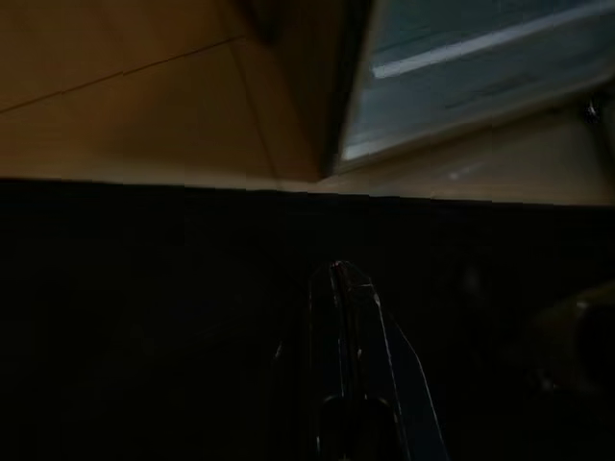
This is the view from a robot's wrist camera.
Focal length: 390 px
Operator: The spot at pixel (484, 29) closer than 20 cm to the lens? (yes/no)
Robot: No.
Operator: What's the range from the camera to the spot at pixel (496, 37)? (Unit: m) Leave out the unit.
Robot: 0.424
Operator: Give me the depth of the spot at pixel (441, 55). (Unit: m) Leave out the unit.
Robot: 0.419
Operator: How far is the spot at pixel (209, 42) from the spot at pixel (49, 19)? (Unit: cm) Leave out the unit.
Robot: 33.7
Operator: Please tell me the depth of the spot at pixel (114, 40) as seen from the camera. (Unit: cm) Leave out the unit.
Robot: 79.9
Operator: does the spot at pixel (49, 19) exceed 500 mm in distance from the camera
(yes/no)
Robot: Yes.
